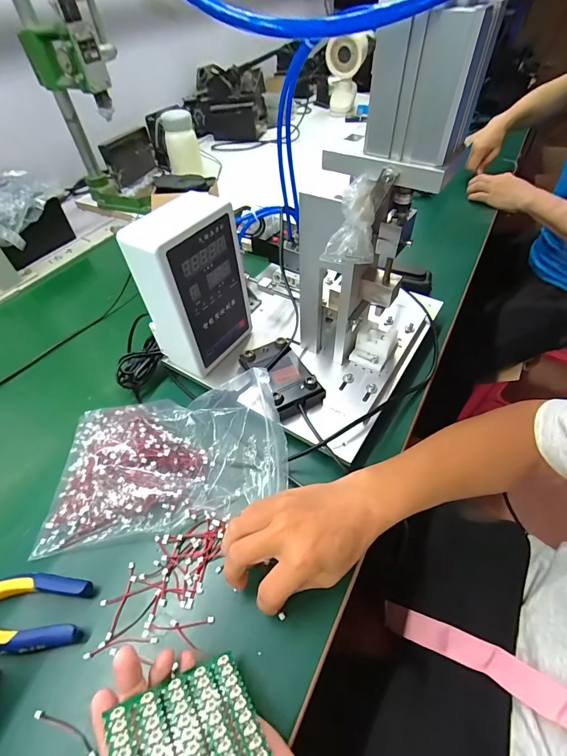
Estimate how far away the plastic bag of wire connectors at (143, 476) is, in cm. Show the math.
Opposite edges: (42, 525), (287, 461)
True size: about 26.8 cm
Size in pixels = sqrt((287 - 42)^2 + (525 - 461)^2) = 253 px
Focal length: about 350 px
Depth = focal length * true size / size in pixels = 350 * 26.8 / 253 = 37.1 cm
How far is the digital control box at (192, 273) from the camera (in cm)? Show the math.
Opposite edges: (165, 204), (225, 357)
True size: about 18.8 cm
Size in pixels = sqrt((225 - 165)^2 + (357 - 204)^2) = 164 px
Depth = focal length * true size / size in pixels = 350 * 18.8 / 164 = 40.1 cm
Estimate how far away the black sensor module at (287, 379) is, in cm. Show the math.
Opposite edges: (260, 347), (306, 410)
True size: about 9.3 cm
Size in pixels = sqrt((306 - 260)^2 + (410 - 347)^2) = 78 px
Depth = focal length * true size / size in pixels = 350 * 9.3 / 78 = 41.7 cm
